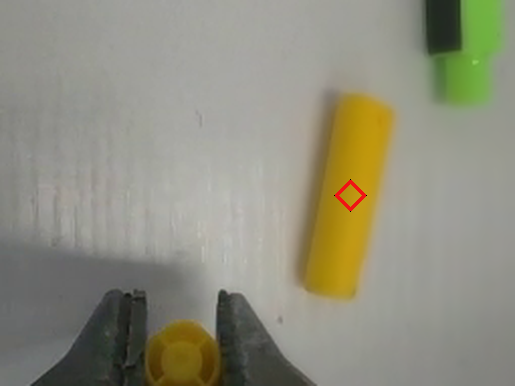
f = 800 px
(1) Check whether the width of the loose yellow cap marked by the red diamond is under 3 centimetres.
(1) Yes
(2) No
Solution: 1
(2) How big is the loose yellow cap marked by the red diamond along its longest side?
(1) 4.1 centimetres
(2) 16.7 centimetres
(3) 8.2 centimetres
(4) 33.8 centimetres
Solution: 1
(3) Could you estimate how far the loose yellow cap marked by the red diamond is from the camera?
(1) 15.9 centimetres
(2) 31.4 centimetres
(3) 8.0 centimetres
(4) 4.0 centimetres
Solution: 1
